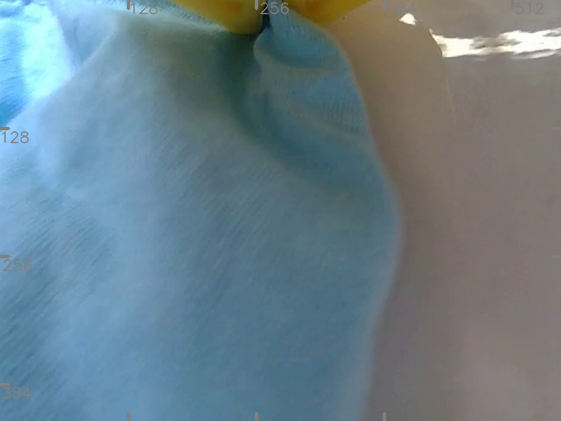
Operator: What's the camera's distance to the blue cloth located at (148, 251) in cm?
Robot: Maybe 7.6 centimeters.
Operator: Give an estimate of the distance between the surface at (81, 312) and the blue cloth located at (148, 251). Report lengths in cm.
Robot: That's roughly 1.4 centimeters.
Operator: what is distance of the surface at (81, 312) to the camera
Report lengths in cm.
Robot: Close to 7.6 centimeters.
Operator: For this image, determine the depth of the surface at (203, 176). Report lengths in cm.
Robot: Looks like 7.8 centimeters.
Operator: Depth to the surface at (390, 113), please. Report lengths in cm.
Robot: Around 7.3 centimeters.
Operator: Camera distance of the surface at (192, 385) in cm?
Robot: It's about 6.7 centimeters away.
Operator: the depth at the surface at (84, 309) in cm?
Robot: Depth: 7.6 centimeters.
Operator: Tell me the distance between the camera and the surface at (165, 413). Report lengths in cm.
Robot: Depth: 6.6 centimeters.
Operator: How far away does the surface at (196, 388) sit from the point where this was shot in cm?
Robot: Looks like 6.7 centimeters.
